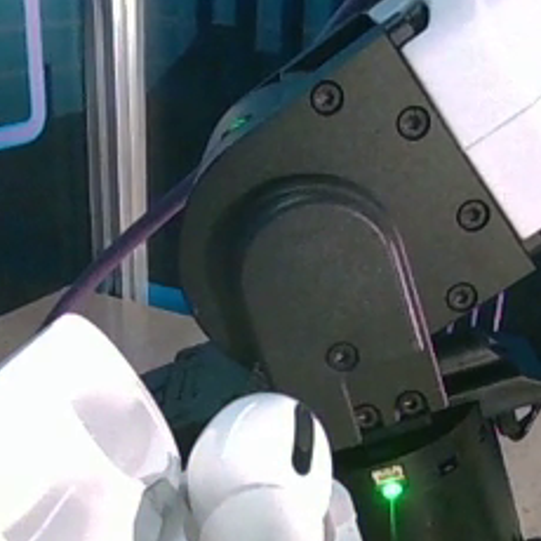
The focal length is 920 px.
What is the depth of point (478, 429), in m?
0.22
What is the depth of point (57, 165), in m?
0.80
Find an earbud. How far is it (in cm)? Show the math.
Position in the image: (257, 469)
Edges: (186, 478), (332, 478)
Span in pixels = 332 - 186 = 146 px
True span ≈ 1.5 cm
Depth = focal length · true span / span in pixels = 920 · 1.5 / 146 = 9.5 cm
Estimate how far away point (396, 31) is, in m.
0.17
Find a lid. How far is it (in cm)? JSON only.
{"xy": [48, 506], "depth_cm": 6.8}
